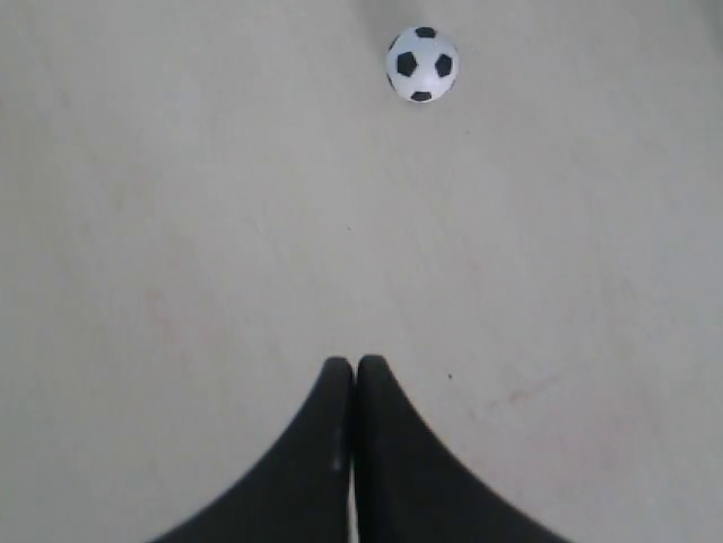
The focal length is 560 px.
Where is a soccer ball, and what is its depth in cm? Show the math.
Pixel: (423, 59)
Opposite edges: (423, 27), (423, 102)
Apparent size = 102 - 27 = 75 px
Real size ≈ 3.5 cm
Distance from the camera = focal length · real size / apparent size = 560 · 3.5 / 75 = 26.1 cm
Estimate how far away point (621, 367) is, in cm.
27.9
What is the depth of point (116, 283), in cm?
26.6
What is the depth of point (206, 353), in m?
0.265
